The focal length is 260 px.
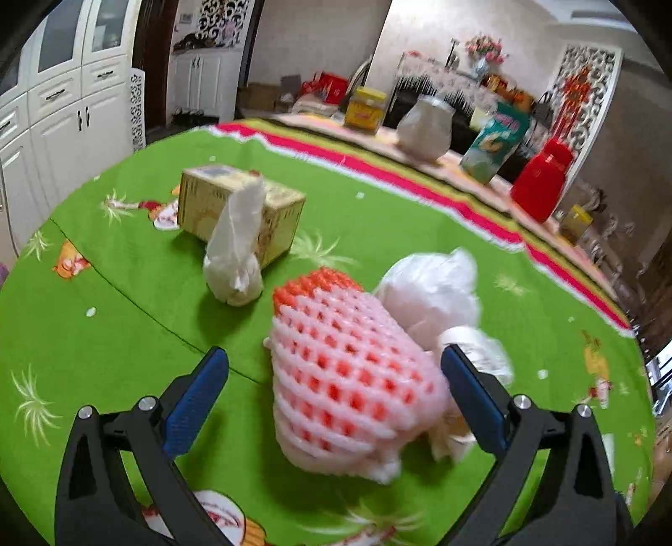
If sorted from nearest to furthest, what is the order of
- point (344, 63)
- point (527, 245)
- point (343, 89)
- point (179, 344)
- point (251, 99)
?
point (179, 344) → point (527, 245) → point (343, 89) → point (344, 63) → point (251, 99)

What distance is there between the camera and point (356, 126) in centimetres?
54.6

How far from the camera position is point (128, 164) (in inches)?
10.48

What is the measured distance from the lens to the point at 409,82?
5.334ft

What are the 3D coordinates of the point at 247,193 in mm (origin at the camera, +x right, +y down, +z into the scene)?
(-50, -47, 135)

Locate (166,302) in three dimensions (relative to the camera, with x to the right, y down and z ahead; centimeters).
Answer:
(-12.6, 1.9, 16.3)

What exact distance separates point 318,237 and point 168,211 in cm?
16.3

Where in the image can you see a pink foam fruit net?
(345, 378)

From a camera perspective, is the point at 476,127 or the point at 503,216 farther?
the point at 476,127

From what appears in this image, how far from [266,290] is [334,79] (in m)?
2.624

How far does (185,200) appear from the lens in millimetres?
187

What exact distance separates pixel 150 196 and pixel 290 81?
12.537 ft

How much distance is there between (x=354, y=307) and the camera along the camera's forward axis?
0.405 ft

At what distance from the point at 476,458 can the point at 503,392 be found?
121 mm

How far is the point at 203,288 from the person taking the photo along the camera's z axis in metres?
0.180

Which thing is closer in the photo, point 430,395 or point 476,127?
point 430,395

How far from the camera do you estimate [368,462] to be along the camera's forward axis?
3.34 inches

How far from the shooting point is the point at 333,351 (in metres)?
0.100
